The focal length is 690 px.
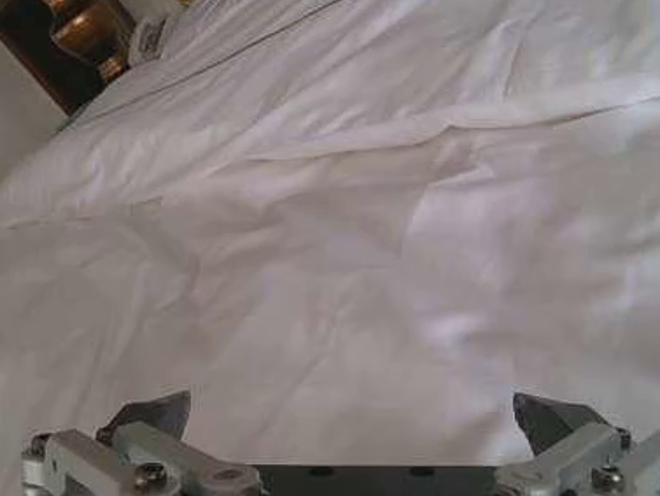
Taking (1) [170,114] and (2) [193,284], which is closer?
(2) [193,284]

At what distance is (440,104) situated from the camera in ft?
1.483

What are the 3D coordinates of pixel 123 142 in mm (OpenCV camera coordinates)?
(-274, -140, 908)

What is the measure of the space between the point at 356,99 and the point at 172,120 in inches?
13.52

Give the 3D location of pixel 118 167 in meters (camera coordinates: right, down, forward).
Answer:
(-0.288, -0.110, 0.930)

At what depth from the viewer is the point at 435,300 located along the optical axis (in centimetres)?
34.1

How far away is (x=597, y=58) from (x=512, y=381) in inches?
7.77

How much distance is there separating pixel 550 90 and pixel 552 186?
2.61 inches

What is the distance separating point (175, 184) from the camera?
0.785 meters

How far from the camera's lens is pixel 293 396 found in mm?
334

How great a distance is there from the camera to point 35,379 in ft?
1.865

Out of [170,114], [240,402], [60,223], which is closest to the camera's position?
[240,402]

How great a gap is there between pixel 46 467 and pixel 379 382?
0.186 metres

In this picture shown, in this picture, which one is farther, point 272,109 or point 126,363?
point 272,109

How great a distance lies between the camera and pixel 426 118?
46.6cm

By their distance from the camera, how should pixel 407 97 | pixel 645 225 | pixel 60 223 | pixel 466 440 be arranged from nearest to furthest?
pixel 466 440 < pixel 645 225 < pixel 407 97 < pixel 60 223

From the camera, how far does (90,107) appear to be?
1.524 meters

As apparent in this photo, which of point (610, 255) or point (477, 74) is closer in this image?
point (610, 255)

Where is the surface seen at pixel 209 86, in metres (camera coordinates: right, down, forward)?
(-0.139, -0.185, 0.786)

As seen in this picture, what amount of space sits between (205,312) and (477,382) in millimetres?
213

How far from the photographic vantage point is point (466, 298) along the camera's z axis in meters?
0.333

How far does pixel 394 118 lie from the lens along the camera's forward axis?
1.592 feet

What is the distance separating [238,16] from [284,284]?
2.136 feet
